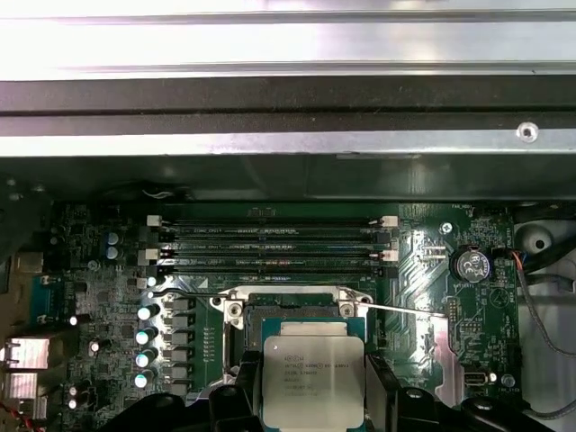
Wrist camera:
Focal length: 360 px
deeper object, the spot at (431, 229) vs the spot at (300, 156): The spot at (431, 229)
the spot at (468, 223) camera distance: 23 cm
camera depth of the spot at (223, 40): 26 cm
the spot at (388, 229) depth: 22 cm
